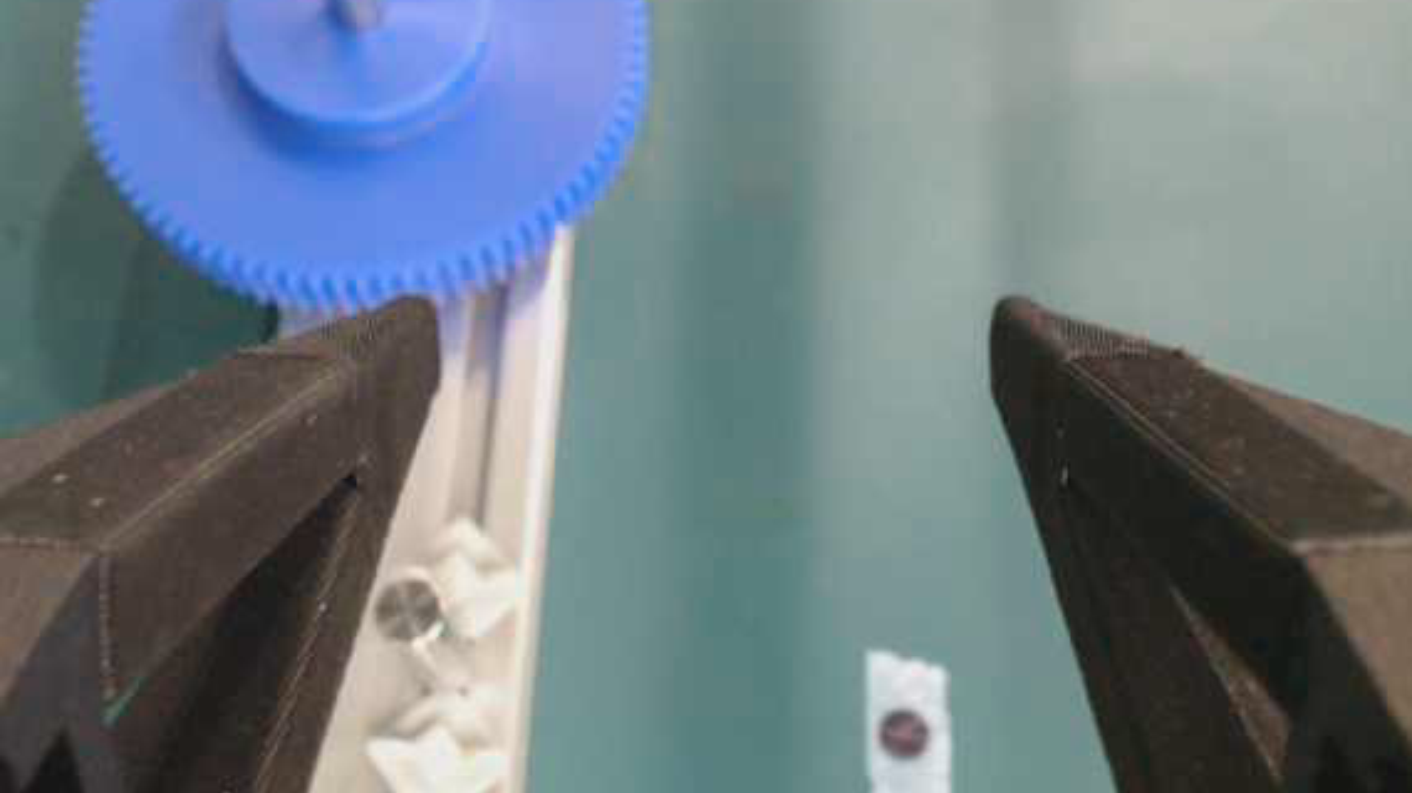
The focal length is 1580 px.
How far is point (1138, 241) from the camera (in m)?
0.400
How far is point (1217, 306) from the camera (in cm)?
39.0
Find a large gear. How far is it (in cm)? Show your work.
Position in the image: (323, 162)
Endpoints: (80, 63), (645, 63)
Apparent size = 645 - 80 = 565 px
True size ~ 11.9 cm
Distance from the camera = focal length * true size / apparent size = 1580 * 11.9 / 565 = 33.3 cm
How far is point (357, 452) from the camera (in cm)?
14.0
